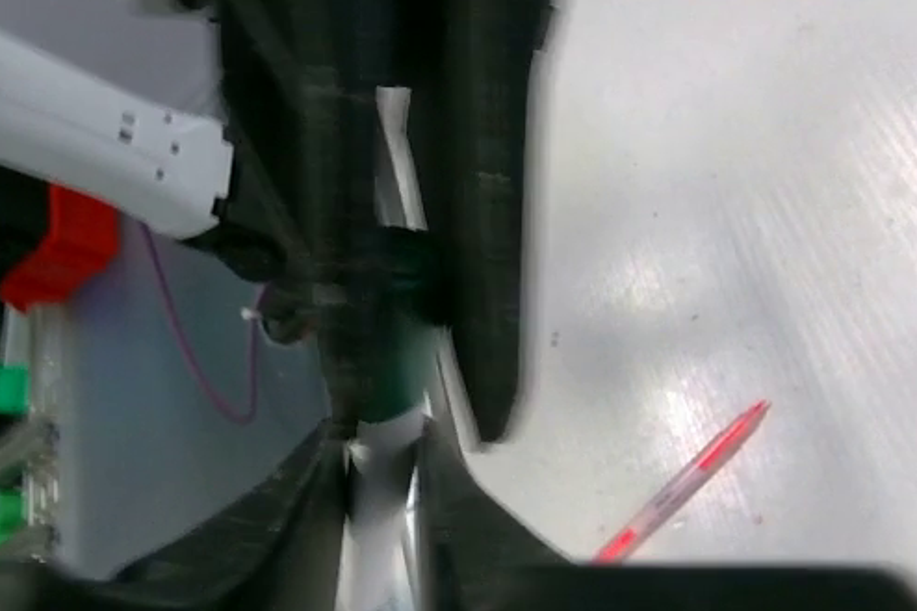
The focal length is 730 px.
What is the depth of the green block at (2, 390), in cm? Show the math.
True span: about 8.5 cm
Opposite edges: (2, 366), (2, 413)
Span in pixels = 413 - 366 = 47 px
Distance from the camera = focal length * true span / span in pixels = 730 * 8.5 / 47 = 132.0 cm
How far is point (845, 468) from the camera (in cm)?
33.3
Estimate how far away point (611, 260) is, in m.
0.432
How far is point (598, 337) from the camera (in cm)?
42.7
